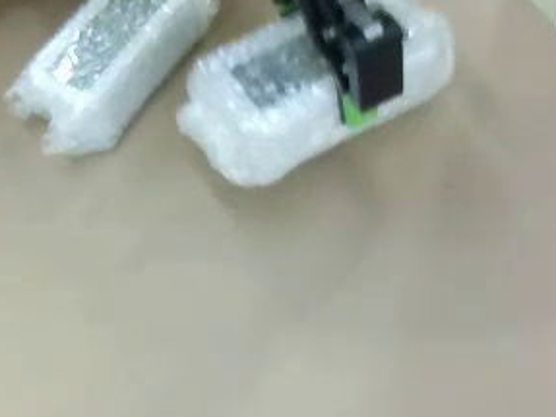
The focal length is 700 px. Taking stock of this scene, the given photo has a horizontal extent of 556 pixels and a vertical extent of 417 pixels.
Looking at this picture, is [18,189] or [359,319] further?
[18,189]

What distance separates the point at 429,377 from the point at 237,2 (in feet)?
1.081

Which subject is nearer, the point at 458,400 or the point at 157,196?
the point at 458,400

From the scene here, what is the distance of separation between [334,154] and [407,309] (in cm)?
12.3

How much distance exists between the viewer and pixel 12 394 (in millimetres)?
434

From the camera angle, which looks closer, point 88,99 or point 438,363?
point 438,363

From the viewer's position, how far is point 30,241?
480 millimetres

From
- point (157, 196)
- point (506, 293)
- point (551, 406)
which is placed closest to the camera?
point (551, 406)

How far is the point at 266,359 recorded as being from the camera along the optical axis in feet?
1.450

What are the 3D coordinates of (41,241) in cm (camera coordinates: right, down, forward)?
(-16.7, 2.2, 48.0)

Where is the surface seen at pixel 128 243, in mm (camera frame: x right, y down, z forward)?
(-102, 24, 478)

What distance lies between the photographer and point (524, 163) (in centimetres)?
49.6

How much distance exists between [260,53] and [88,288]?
0.640 feet

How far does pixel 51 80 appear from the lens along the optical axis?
474 millimetres

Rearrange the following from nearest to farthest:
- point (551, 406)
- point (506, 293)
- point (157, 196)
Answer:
point (551, 406)
point (506, 293)
point (157, 196)

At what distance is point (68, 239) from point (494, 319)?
0.298 m

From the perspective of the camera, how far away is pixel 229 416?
42.7 cm

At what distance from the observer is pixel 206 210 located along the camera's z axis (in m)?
0.486

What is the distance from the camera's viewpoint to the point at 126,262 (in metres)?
0.472

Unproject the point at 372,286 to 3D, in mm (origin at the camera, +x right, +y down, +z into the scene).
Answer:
(63, 50, 461)

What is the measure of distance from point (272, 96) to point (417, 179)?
5.64 inches

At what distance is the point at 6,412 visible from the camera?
428 mm

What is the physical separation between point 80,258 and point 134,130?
0.106 m
